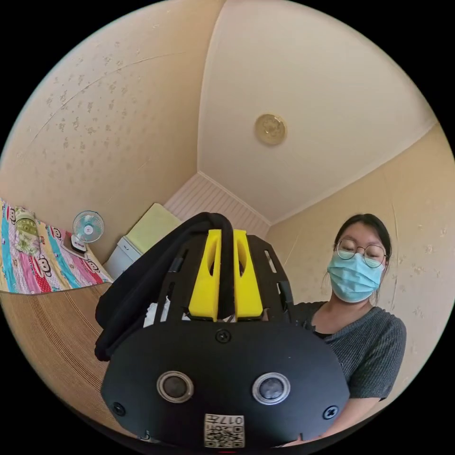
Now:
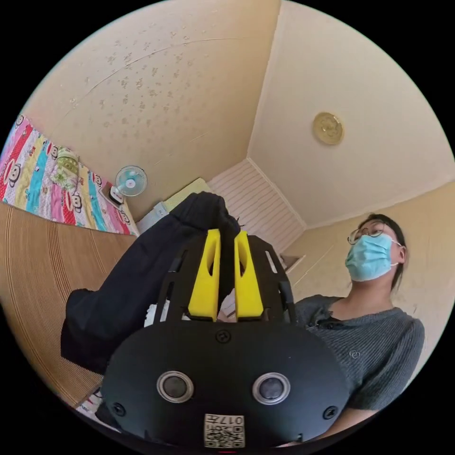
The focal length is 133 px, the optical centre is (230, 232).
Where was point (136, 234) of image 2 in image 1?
[109, 280]
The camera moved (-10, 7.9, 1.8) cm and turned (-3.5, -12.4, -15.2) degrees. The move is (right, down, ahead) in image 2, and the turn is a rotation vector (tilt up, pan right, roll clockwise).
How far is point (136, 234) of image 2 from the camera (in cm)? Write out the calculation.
Match in image 1: (109, 280)
Lens distortion: too large to triangulate
Estimated depth ≈ 126.8 cm
